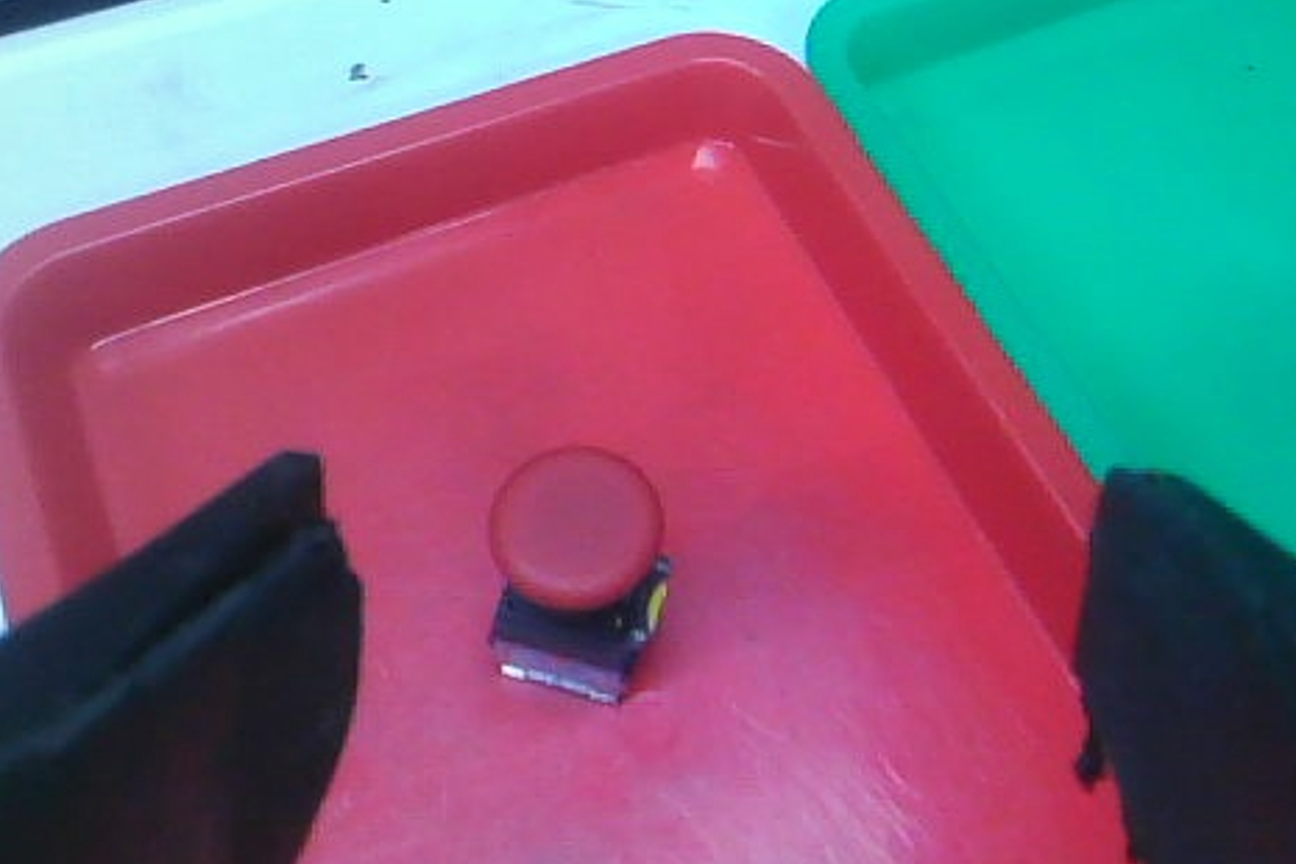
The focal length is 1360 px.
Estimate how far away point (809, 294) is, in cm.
42.9
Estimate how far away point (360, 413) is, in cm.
39.2
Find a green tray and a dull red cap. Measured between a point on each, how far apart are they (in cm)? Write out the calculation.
Green tray: pixel (1272, 179), depth ≈ 47.6 cm
Dull red cap: pixel (578, 514), depth ≈ 29.9 cm
Difference in the image plane ≈ 23.5 cm
Depth difference = 47.6 − 29.9 = 17.7 cm
Distance = √(difference in the image plane² + depth difference²) = √(23.5² + 17.7²) = 29.4 cm
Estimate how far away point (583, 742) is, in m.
0.34
